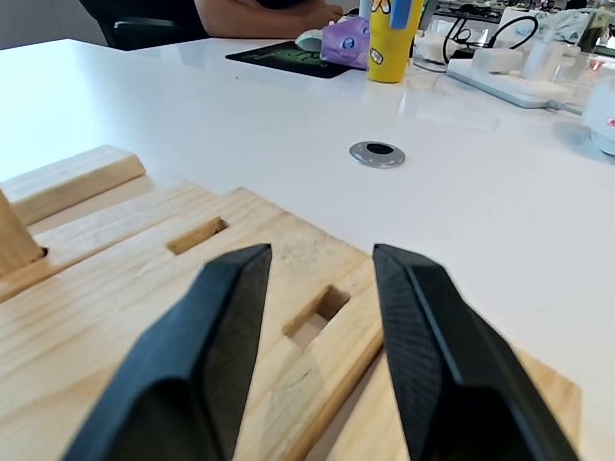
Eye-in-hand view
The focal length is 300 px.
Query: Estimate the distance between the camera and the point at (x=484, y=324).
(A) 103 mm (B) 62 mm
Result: B
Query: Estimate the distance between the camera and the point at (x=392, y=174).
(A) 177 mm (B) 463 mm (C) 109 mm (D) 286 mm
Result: D
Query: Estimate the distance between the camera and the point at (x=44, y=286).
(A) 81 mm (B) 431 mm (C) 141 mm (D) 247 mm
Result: C
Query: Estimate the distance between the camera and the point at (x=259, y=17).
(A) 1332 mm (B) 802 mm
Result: B
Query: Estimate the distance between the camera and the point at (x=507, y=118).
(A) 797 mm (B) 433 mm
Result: B
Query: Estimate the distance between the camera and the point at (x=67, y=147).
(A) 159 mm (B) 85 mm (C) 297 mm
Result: C
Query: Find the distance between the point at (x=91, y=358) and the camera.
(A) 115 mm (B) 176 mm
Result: A
